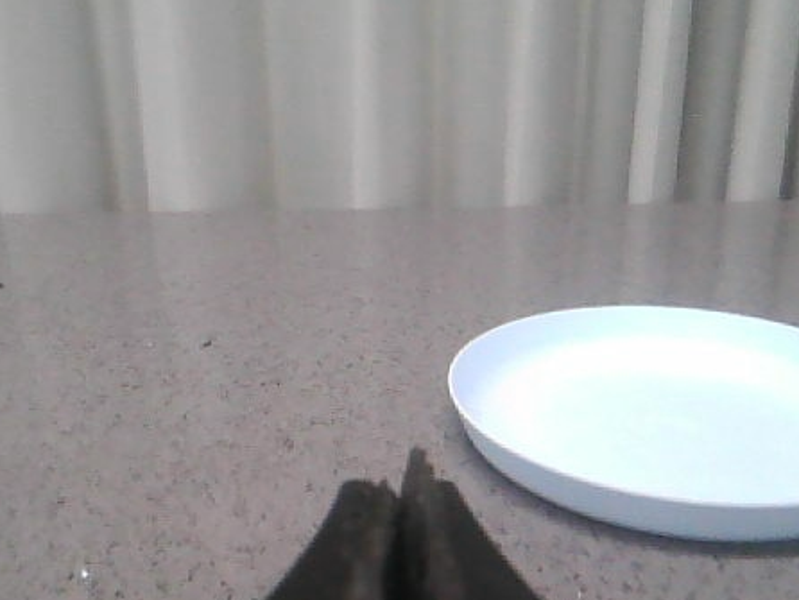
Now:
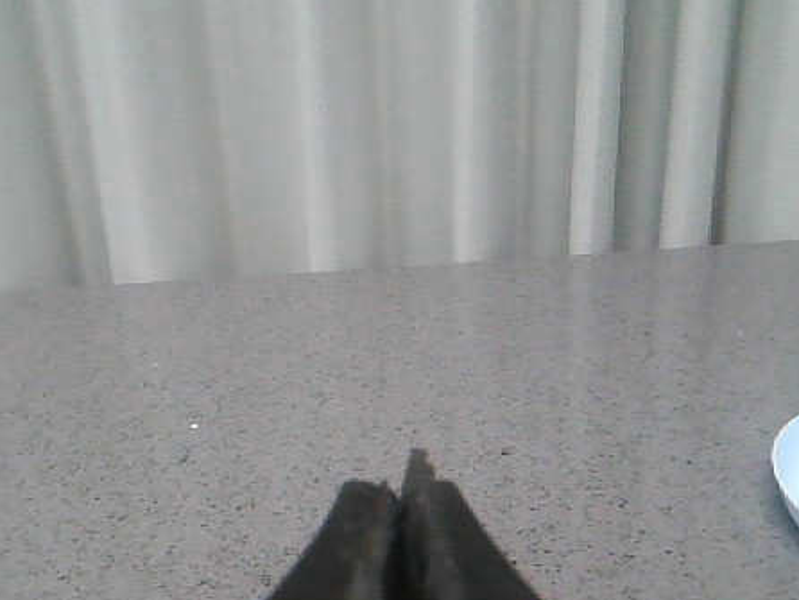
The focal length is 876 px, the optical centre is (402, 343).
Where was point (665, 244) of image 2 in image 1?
[733, 197]
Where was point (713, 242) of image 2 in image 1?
[785, 196]
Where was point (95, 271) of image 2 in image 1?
[132, 201]
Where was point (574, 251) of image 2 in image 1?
[633, 199]
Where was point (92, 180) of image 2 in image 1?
[133, 103]
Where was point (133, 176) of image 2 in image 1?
[175, 98]
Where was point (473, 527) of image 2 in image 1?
on the gripper
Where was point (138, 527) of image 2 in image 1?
[153, 402]
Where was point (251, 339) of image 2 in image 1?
[288, 260]
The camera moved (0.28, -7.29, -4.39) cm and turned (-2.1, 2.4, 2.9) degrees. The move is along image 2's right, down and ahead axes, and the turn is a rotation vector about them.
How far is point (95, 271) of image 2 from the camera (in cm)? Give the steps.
Same point in image 1: (132, 201)
Lens distortion: small
With the camera's turn undone = (132, 201) rotated by (2.1, -2.4, -2.9) degrees = (82, 181)
Shift in y = 181 - 271 = -90 px
Pixels from centre = 181 - 343 = -162 px
Depth = (focal length * move down - pixels from centre * move ahead) / shift = (876 * (-7.29) - (-162) * (-4.39)) / (-90) = (-6386.04 - 711.18) / (-90) = -7097.22 / (-90) = 78.9 cm
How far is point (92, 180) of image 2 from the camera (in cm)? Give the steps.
Same point in image 1: (133, 103)
Lens distortion: small
With the camera's turn undone = (133, 103) rotated by (2.1, -2.4, -2.9) degrees = (76, 80)
Shift in y = 80 - 180 = -100 px
Pixels from centre = 80 - 343 = -263 px
Depth = (focal length * move down - pixels from centre * move ahead) / shift = (876 * (-7.29) - (-263) * (-4.39)) / (-100) = (-6386.04 - 1154.57) / (-100) = -7540.61 / (-100) = 75.4 cm
